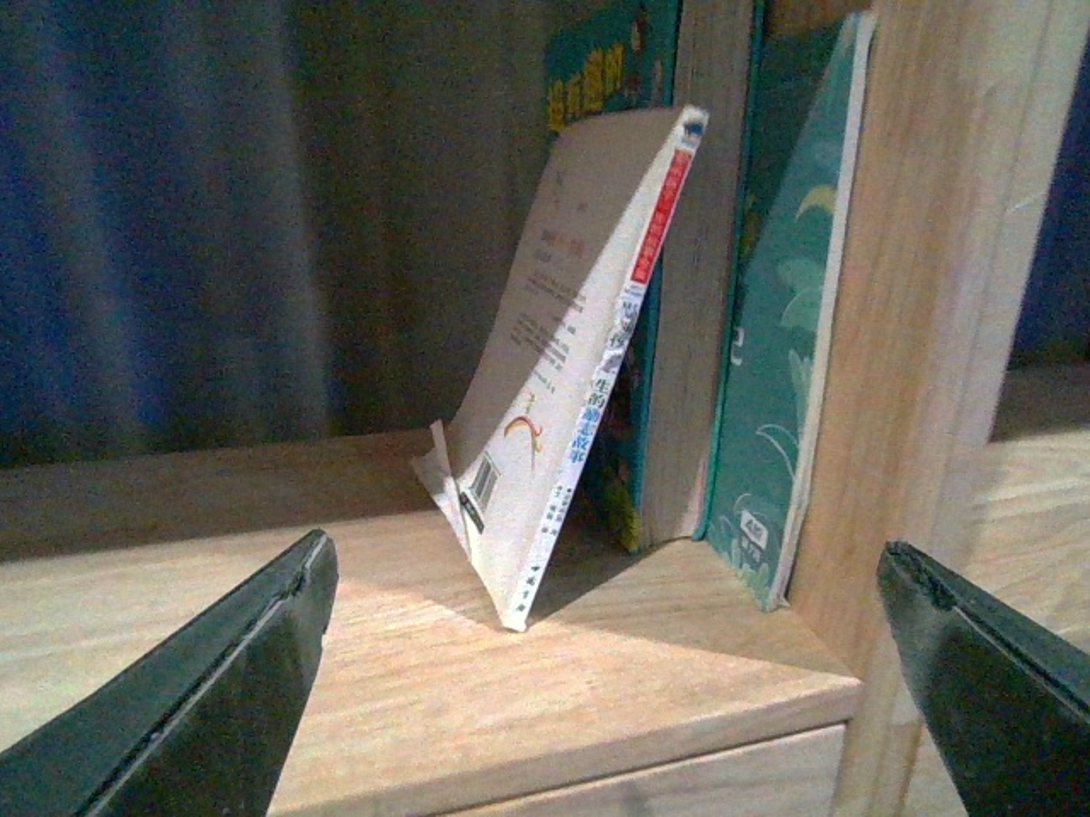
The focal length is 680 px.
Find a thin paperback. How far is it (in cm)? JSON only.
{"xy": [578, 377], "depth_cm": 25.5}
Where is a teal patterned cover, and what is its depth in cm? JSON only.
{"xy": [787, 341], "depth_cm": 25.9}
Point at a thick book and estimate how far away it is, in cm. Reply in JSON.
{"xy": [699, 291], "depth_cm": 28.8}
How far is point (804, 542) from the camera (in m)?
0.271
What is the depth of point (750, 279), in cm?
27.9
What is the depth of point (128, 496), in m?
0.398
